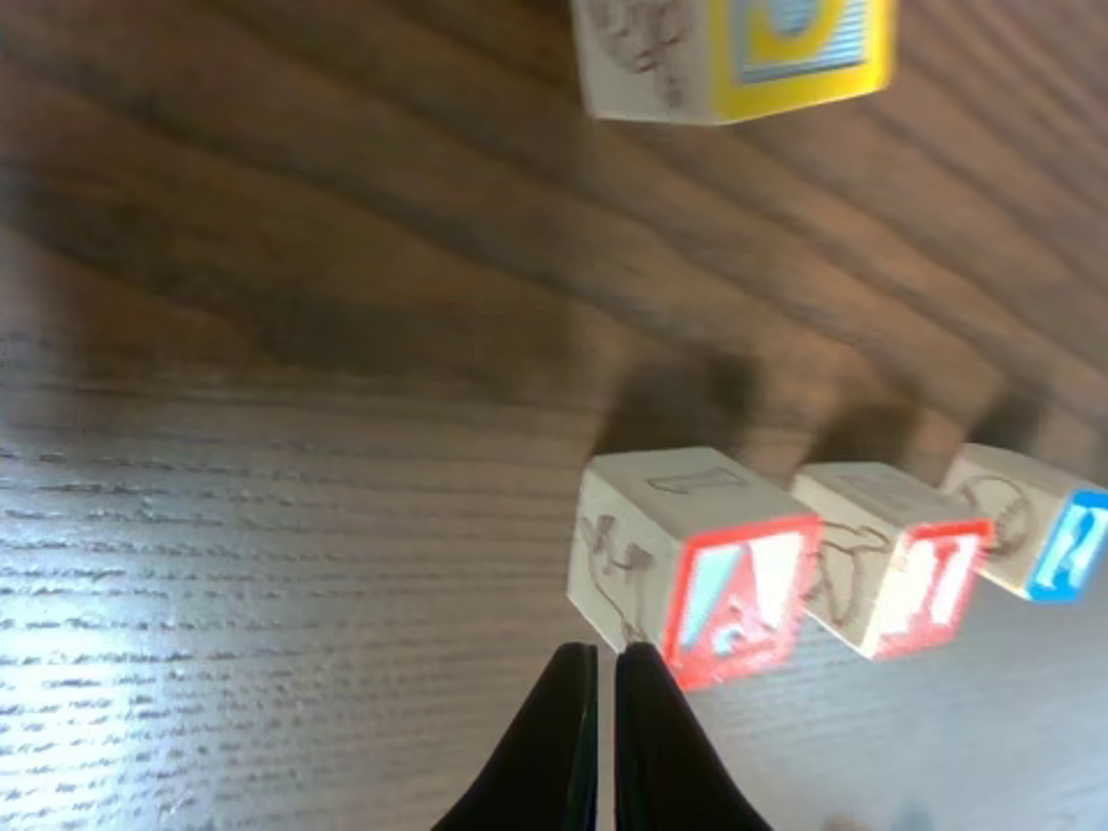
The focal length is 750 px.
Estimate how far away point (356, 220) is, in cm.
10.1
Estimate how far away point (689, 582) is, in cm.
11.5
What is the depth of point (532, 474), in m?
0.130
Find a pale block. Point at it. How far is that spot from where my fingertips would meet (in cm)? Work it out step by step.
Where the fingertips would meet: at (594, 682), depth ≈ 9.5 cm
Pale block: at (906, 538), depth ≈ 14.3 cm
Ahead = object depth − fingertip depth = 14.3 − 9.5 = 4.8 cm
Right of the fingertips ≈ 5.9 cm
Down from the fingertips ≈ -1.0 cm
Total distance = √(ahead² + right² + down²) = √(4.8² + 5.9² + (-1.0)²) = 7.7 cm
